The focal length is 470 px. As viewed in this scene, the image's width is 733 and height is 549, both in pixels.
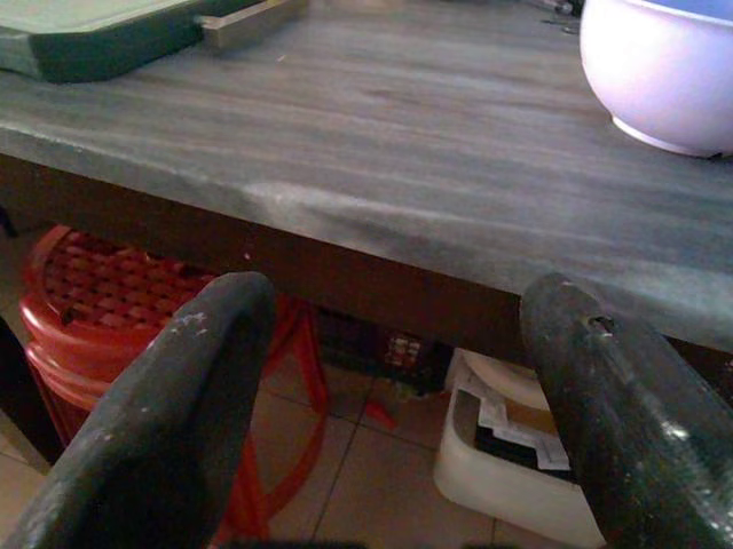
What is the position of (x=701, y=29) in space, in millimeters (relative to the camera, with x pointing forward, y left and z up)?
(179, -128, 96)

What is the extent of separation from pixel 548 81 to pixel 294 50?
166 millimetres

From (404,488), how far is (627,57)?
75.6cm

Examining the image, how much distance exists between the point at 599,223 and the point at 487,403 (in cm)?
48.9

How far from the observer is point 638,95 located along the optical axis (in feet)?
0.69

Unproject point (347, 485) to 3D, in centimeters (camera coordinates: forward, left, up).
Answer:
(79.6, 3.8, -35.9)

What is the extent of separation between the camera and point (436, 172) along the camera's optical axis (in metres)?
0.19

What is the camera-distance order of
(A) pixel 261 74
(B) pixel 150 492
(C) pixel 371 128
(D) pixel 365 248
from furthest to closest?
1. (A) pixel 261 74
2. (C) pixel 371 128
3. (D) pixel 365 248
4. (B) pixel 150 492

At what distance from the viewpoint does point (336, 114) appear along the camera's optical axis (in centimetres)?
22.9

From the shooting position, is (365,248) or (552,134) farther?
(552,134)

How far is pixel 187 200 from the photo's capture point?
187 millimetres

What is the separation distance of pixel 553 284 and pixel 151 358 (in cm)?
7.8

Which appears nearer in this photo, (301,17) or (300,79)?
(300,79)

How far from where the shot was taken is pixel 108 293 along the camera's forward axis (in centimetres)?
43.9

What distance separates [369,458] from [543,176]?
0.73m

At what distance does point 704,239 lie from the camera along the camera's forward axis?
0.17 metres

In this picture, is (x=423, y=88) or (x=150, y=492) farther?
(x=423, y=88)

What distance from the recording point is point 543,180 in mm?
197

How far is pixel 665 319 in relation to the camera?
0.488 ft

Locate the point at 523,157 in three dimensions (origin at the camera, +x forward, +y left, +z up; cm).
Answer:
(21.2, -7.0, 5.4)

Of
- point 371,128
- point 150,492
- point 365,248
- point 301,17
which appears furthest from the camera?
point 301,17

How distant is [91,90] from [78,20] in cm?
4.9

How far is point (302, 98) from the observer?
24.3cm
